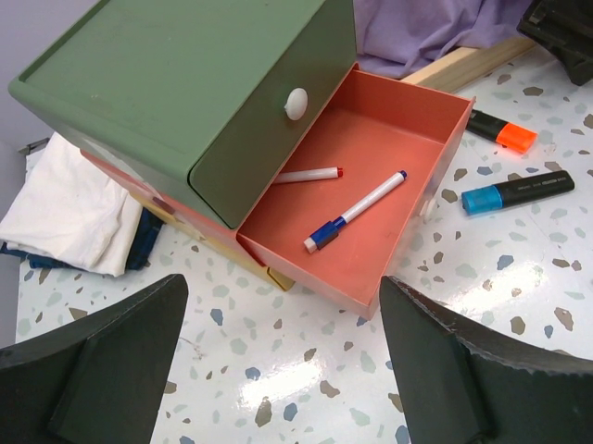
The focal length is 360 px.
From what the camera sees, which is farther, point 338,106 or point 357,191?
point 338,106

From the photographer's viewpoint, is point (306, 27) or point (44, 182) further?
point (44, 182)

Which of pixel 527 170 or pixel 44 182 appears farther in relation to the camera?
pixel 44 182

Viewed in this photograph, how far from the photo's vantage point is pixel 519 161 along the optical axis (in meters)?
0.39

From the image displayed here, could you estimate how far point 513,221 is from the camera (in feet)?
1.19

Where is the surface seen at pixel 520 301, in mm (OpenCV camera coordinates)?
(200, 70, 329)

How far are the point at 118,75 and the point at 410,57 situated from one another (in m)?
0.34

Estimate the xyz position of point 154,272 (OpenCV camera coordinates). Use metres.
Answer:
(-0.179, 0.057, 0.434)

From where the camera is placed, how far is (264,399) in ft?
1.12

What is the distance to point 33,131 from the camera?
611mm

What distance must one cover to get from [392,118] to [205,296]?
0.27 m

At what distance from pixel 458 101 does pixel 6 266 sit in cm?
60.1

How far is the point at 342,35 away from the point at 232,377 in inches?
12.72

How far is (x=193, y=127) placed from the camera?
210 millimetres

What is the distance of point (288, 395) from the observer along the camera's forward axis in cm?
33.8

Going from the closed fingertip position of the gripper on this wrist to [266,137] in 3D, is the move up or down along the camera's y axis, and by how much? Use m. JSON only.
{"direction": "up", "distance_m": 0.083}

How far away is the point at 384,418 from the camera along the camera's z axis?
1.021 feet

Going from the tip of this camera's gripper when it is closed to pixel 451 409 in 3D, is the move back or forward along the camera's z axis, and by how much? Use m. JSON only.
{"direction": "back", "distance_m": 0.067}

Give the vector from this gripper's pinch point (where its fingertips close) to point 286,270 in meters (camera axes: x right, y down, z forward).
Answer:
(-0.004, 0.011, 0.133)

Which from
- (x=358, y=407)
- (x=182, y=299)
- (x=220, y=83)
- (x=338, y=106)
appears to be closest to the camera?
(x=182, y=299)

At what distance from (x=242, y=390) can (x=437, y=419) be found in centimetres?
29.9

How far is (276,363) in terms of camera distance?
0.35m

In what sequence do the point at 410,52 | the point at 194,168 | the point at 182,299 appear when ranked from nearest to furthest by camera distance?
the point at 182,299 → the point at 194,168 → the point at 410,52

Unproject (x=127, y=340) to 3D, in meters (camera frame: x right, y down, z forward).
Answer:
(-0.047, 0.031, 0.097)

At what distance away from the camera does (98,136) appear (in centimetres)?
23.0

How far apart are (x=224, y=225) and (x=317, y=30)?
5.73 inches

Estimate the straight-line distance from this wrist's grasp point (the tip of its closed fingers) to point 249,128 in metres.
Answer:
0.12
